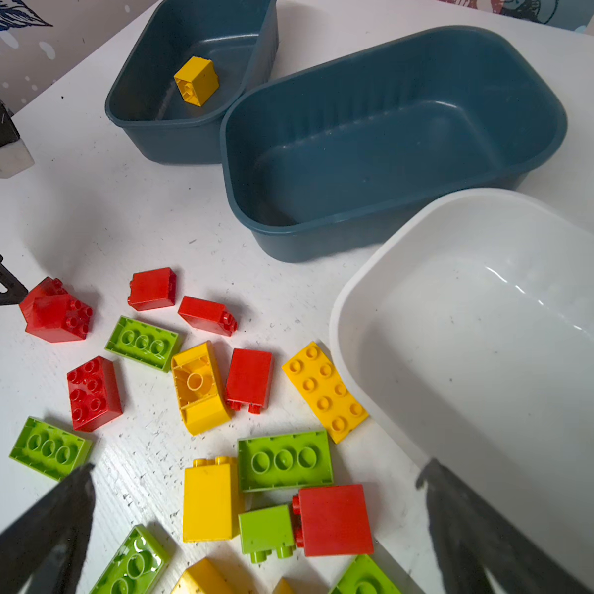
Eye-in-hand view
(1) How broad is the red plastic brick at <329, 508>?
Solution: 38 millimeters.
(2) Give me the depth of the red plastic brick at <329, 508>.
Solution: 194 millimeters.
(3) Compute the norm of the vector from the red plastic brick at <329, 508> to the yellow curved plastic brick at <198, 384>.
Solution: 123 millimeters.
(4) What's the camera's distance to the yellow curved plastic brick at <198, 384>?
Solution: 262 millimeters.
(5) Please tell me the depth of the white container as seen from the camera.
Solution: 226 millimeters.
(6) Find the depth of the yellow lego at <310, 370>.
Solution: 251 millimeters.
